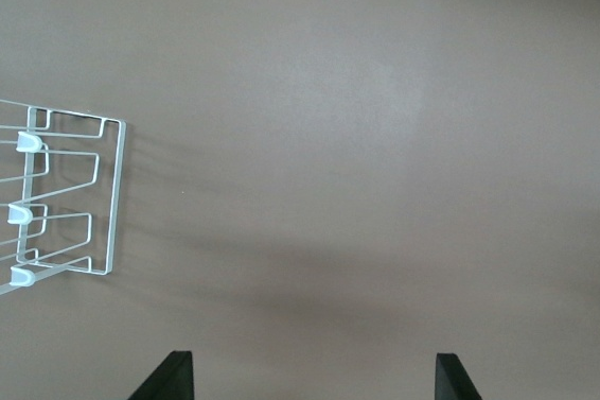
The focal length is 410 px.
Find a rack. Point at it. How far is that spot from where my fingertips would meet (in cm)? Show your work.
Where the fingertips would meet: pixel (316, 359), depth ≈ 16.4 cm
Rack: pixel (65, 201), depth ≈ 59.5 cm
Forward = object depth - fingertip depth = 59.5 - 16.4 = 43.1 cm
Right of the fingertips ≈ -39.5 cm
Down from the fingertips ≈ -6.7 cm
Distance = sqrt(forward^2 + right^2 + down^2) = sqrt(43.1^2 + (-39.5)^2 + (-6.7)^2) = 58.8 cm
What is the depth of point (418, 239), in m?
0.598
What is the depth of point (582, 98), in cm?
57.3
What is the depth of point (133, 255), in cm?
60.6
